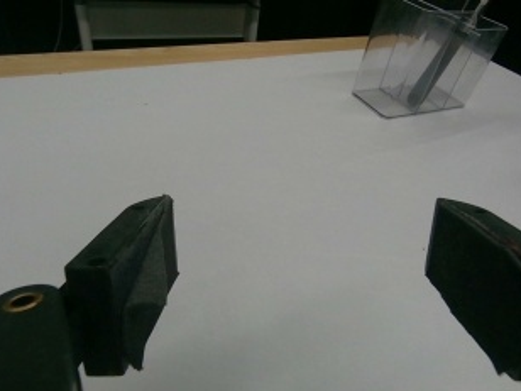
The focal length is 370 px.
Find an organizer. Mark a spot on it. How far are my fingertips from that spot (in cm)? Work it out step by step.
Where the fingertips would meet: at (297, 227), depth ≈ 11.4 cm
Organizer: at (427, 58), depth ≈ 33.3 cm
Forward = object depth - fingertip depth = 33.3 - 11.4 = 21.9 cm
Right of the fingertips ≈ 13.7 cm
Down from the fingertips ≈ -14.0 cm
Total distance = sqrt(forward^2 + right^2 + down^2) = sqrt(21.9^2 + 13.7^2 + (-14.0)^2) = 29.4 cm
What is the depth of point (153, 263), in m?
0.083
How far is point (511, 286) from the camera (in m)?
0.070
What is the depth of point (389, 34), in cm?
34.0
